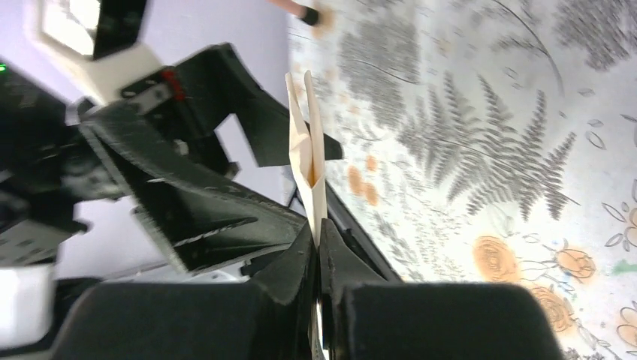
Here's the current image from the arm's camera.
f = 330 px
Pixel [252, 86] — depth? Maybe 23.8 cm.
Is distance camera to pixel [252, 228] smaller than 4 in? no
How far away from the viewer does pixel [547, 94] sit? Pixel [547, 94] sits about 17.2 cm away.
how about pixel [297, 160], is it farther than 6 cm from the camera yes
